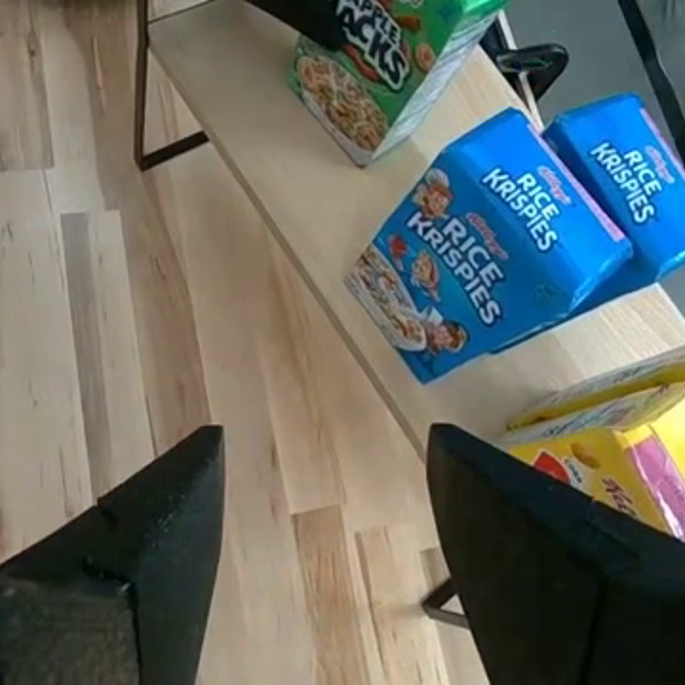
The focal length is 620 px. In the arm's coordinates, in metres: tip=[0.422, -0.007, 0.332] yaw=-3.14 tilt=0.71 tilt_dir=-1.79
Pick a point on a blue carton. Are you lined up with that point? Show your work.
Blue carton: at (499, 246)
Going straight down, the gripper lands at: (201, 528)
Error right in the image ~ 0.088 m
Error up in the image ~ 0.091 m
Image right, in the arm's axes = (cos(yaw), sin(yaw)) = (cos(-3.14), sin(-3.14)) = (-1.000, -0.002)
Image up, in the arm's axes = (-sin(yaw), cos(yaw)) = (0.002, -1.000)
Move = error right * image right + error up * image up = 0.088 * (-1.000, -0.002) + 0.091 * (0.002, -1.000) = (-0.088, -0.091) m
New position = tip + move = (0.422, -0.007) + (-0.088, -0.091) = (0.334, -0.098) m
Length of the move = sqrt((-0.088)**2 + (-0.091)**2) = 0.127 m
Lined up (within 0.02 m)? 0.127 >= 0.02, so no
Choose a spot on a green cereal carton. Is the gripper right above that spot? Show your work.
Green cereal carton: at (368, 86)
Going straight down, the gripper lands at: (201, 528)
Error right in the image ~ 0.061 m
Error up in the image ~ 0.208 m
Image right, in the arm's axes = (cos(yaw), sin(yaw)) = (cos(-3.14), sin(-3.14)) = (-1.000, -0.002)
Image up, in the arm's axes = (-sin(yaw), cos(yaw)) = (0.002, -1.000)
Move = error right * image right + error up * image up = 0.061 * (-1.000, -0.002) + 0.208 * (0.002, -1.000) = (-0.061, -0.208) m
New position = tip + move = (0.422, -0.007) + (-0.061, -0.208) = (0.361, -0.215) m
Length of the move = sqrt((-0.061)**2 + (-0.208)**2) = 0.217 m
Lined up (within 0.02 m)? 0.217 >= 0.02, so no
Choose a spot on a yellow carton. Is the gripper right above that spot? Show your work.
Yellow carton: at (638, 450)
Going straight down, the gripper lands at: (201, 528)
Error right in the image ~ 0.127 m
Error up in the image ~ 0.016 m
Image right, in the arm's axes = (cos(yaw), sin(yaw)) = (cos(-3.14), sin(-3.14)) = (-1.000, -0.002)
Image up, in the arm's axes = (-sin(yaw), cos(yaw)) = (0.002, -1.000)
Move = error right * image right + error up * image up = 0.127 * (-1.000, -0.002) + 0.016 * (0.002, -1.000) = (-0.127, -0.016) m
New position = tip + move = (0.422, -0.007) + (-0.127, -0.016) = (0.295, -0.023) m
Length of the move = sqrt((-0.127)**2 + (-0.016)**2) = 0.128 m
Lined up (within 0.02 m)? 0.128 >= 0.02, so no
